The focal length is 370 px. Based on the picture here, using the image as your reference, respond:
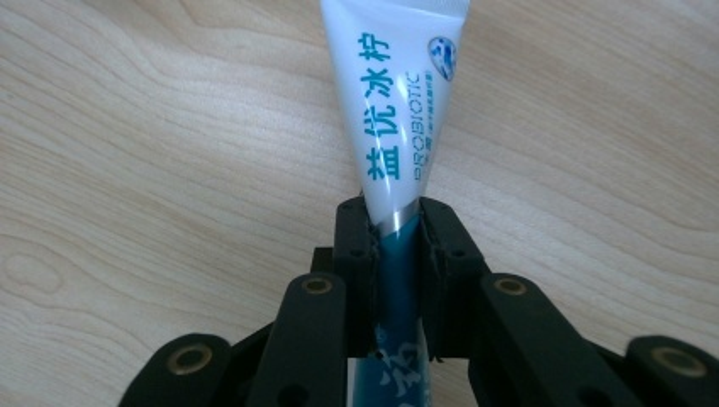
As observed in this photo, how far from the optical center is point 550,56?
0.488 feet

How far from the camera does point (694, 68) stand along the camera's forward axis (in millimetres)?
148

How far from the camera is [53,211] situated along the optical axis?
0.483 feet

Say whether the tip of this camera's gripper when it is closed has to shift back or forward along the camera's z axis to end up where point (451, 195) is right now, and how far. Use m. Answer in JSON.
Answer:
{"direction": "forward", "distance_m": 0.034}

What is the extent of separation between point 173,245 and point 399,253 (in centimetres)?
10.1

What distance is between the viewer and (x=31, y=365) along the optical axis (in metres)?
0.145

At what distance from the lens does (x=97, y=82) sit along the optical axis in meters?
0.150

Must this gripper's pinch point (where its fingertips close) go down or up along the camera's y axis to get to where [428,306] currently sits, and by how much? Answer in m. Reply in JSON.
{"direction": "down", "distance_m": 0.017}

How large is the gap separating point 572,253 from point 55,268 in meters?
0.206

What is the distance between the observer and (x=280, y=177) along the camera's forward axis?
0.485ft

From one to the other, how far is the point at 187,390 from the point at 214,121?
12.0 centimetres

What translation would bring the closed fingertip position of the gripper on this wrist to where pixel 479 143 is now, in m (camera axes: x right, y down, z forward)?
(0.039, -0.031, 0.035)

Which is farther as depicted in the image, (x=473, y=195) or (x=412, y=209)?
(x=473, y=195)

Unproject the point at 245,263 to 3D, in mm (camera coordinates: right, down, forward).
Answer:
(-45, 24, 146)

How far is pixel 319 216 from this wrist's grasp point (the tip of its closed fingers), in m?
0.042

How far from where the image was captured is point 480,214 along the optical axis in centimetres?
14.6

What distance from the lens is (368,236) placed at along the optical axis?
0.085 metres

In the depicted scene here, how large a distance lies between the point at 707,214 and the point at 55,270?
0.855 ft

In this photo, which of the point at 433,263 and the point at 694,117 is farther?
the point at 694,117

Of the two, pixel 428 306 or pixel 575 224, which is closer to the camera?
pixel 428 306

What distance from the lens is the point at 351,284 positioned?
7.7 centimetres

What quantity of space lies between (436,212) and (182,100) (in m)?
0.116

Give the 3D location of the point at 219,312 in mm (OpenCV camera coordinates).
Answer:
(-55, 44, 146)

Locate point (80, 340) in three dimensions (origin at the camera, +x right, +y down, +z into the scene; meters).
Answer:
(-0.110, 0.054, 0.145)

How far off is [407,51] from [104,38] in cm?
13.5
